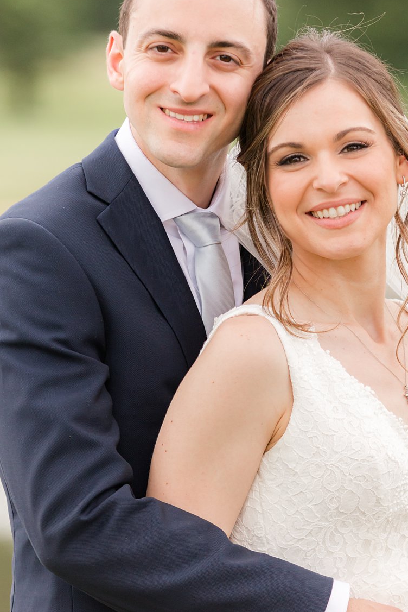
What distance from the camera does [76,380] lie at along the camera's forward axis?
408 centimetres

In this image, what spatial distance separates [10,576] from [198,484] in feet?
41.2

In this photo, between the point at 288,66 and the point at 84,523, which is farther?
the point at 288,66

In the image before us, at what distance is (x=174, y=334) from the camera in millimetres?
4470

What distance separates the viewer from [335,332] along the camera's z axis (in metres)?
4.61

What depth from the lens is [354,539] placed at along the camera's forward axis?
14.4 ft

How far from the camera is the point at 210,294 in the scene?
4.72 m

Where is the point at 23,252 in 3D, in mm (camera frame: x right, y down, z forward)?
(-304, -90, 4236)

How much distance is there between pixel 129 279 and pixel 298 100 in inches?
18.4

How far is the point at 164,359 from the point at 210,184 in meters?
0.66

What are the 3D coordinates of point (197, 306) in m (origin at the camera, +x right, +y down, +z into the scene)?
(-0.01, 0.00, 4.65)

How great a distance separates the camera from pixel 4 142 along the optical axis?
171 feet

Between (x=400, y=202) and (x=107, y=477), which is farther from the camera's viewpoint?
(x=400, y=202)

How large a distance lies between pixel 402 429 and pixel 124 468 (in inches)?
24.9

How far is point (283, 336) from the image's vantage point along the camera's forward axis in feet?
14.4

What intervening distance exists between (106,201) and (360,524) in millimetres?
749

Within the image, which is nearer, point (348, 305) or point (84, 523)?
point (84, 523)

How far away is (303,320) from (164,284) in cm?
26

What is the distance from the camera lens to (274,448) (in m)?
4.30

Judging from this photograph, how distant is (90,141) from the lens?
5189cm

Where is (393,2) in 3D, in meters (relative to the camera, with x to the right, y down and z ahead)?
(3.84, -6.12, 50.90)
